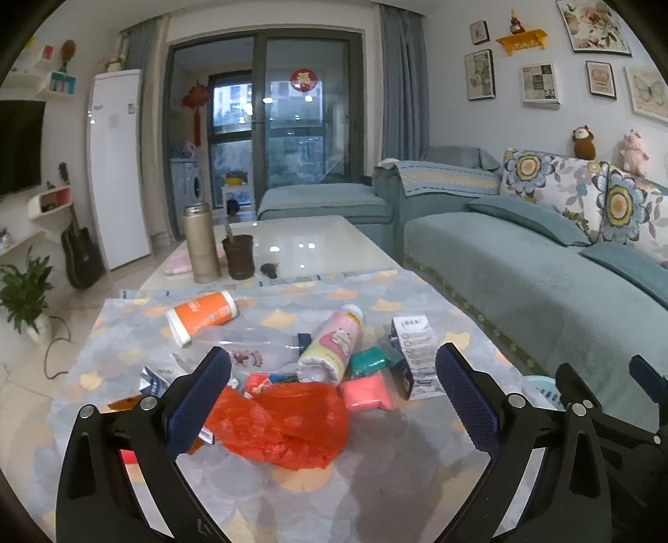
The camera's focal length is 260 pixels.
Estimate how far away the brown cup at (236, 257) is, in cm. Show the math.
Actual size ≈ 6.3 cm
Edges: (226, 258), (253, 256)
Size in the image = √((253 − 226)² + (258 − 256)²) = 27 px
Distance from the camera = focal length × actual size / size in the image = 260 × 6.3 / 27 = 60.7 cm
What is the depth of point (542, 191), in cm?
87.6
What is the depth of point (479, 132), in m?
1.561
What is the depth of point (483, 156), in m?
1.514
